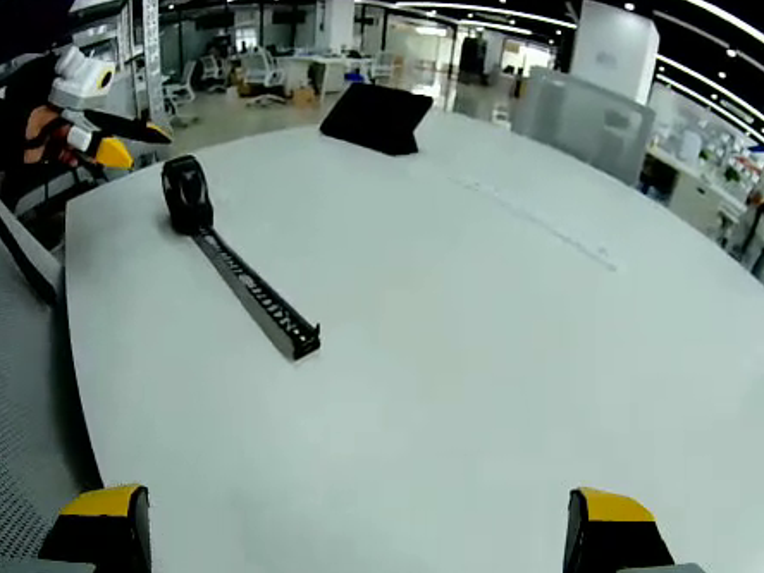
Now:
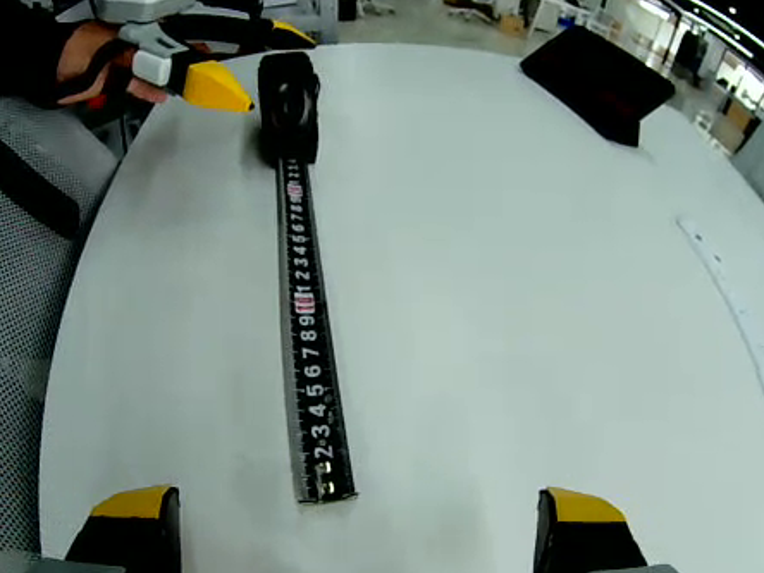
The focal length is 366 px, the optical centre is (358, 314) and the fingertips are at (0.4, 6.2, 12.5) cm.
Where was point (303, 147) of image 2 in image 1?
[204, 218]
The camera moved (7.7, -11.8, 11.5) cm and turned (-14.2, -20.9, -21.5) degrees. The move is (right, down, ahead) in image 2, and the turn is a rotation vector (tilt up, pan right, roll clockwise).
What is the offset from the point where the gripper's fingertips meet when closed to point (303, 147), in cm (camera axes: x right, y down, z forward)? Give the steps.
In image 1: (204, 218)
Lens distortion: too large to triangulate
Estimated depth: about 26.1 cm
Right of the camera: about -4.3 cm
Down from the camera: about -13.0 cm
From the fingertips = (right, down, depth) - fingertips = (-4.3, -13.0, 26.1) - (0.4, 6.2, 12.5) = (-4.7, -19.2, 13.6) cm
Would closing now pinch that exact spot? no
